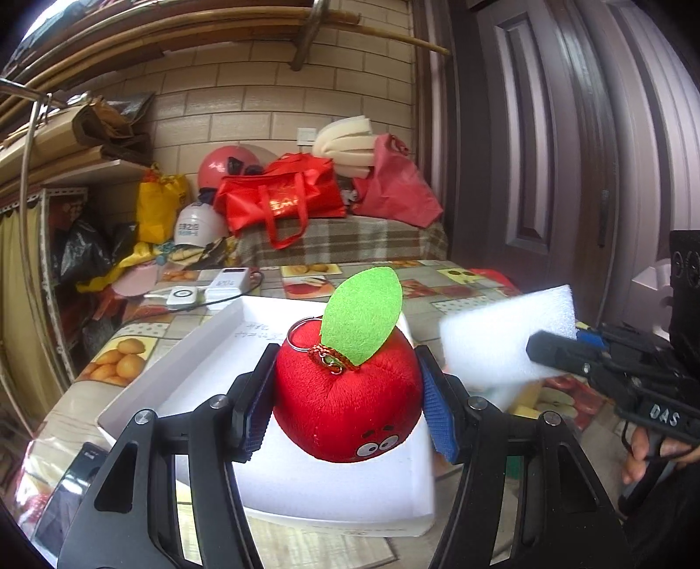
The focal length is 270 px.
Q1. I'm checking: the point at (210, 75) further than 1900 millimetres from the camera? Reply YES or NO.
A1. NO

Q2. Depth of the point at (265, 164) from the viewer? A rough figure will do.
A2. 909 millimetres

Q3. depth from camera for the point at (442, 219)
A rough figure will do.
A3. 1007 millimetres

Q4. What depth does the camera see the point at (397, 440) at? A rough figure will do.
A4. 92 millimetres

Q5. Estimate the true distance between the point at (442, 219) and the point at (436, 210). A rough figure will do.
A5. 157 millimetres

